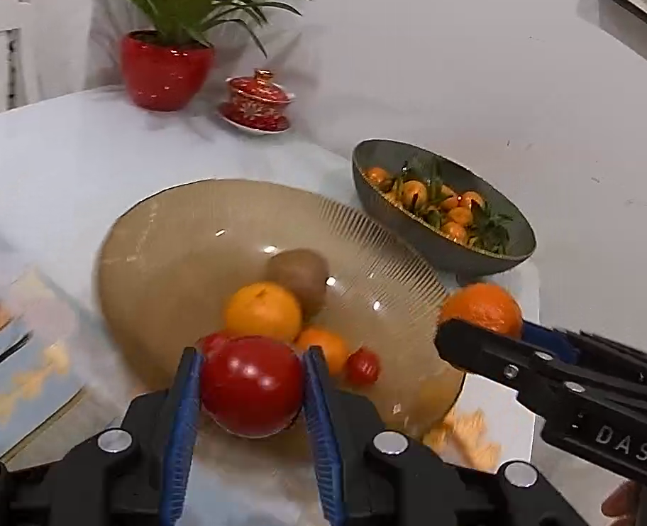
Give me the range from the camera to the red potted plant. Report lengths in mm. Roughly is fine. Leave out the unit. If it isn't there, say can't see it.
569
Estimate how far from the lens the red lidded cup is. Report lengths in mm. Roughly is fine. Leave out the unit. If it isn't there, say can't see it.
618
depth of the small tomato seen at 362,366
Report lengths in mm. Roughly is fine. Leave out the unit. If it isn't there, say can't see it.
319
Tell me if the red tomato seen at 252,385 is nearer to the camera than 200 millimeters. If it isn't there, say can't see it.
Yes.
